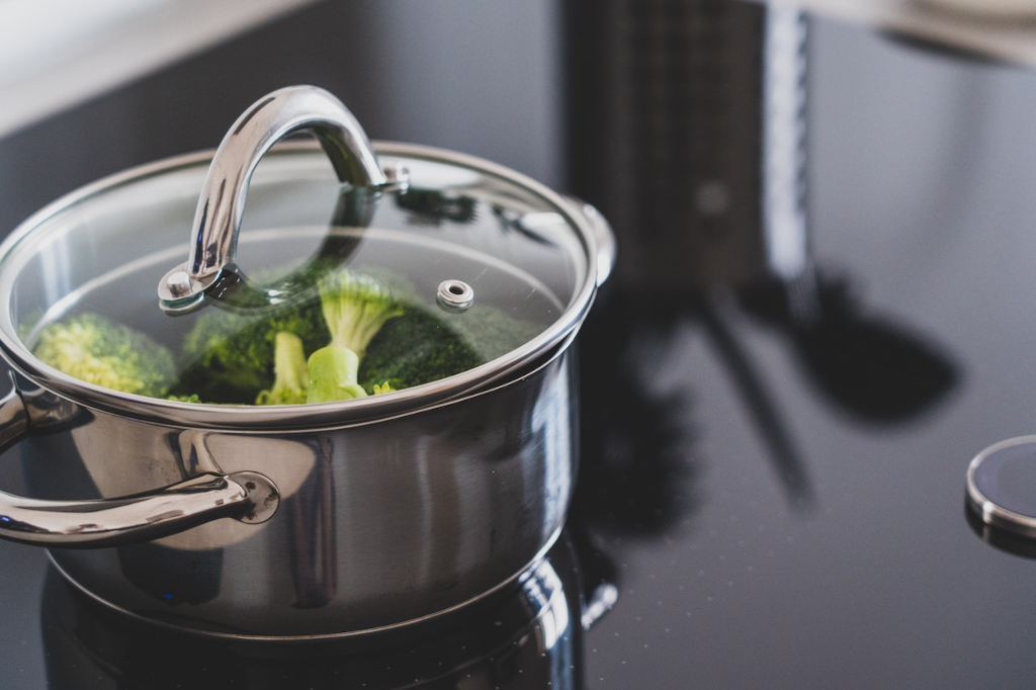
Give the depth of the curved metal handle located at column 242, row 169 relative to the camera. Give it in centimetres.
52.5

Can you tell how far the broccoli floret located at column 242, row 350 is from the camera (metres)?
0.551

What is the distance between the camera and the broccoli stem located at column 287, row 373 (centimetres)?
55.6

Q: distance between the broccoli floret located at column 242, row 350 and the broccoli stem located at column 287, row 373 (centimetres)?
1.7

